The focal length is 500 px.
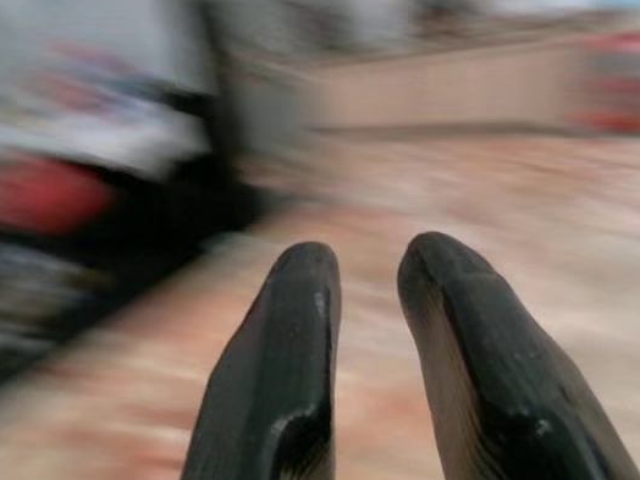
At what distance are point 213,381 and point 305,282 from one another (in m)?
0.019

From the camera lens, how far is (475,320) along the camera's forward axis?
0.218 feet

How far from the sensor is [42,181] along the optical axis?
836mm

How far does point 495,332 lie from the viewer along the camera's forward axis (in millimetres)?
64

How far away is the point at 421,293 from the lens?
0.085m

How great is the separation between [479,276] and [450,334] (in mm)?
12

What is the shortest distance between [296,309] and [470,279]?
0.028 m

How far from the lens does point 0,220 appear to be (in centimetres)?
83.7

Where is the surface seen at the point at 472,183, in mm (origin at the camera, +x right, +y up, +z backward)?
(257, 94, -822)

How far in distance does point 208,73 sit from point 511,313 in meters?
0.818

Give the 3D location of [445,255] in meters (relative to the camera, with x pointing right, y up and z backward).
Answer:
(0.021, -0.003, -0.083)

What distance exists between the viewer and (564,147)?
0.942m

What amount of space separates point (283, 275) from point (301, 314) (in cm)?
1.4

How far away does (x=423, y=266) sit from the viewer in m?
0.085

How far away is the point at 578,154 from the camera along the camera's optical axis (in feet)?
2.939

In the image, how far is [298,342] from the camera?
62 mm

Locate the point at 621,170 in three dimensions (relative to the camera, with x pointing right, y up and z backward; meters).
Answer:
(0.511, 0.118, -0.813)
